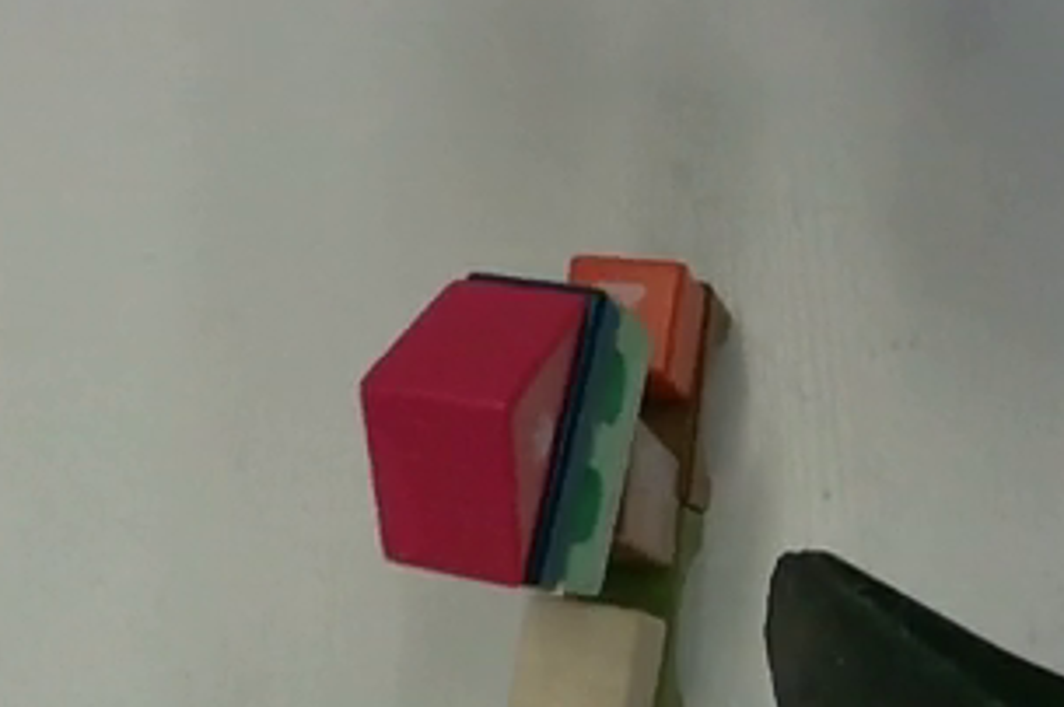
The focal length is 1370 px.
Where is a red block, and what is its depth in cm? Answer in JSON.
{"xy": [470, 393], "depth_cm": 24.2}
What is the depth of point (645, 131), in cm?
41.8
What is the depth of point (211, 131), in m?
0.476
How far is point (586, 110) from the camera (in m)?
0.427
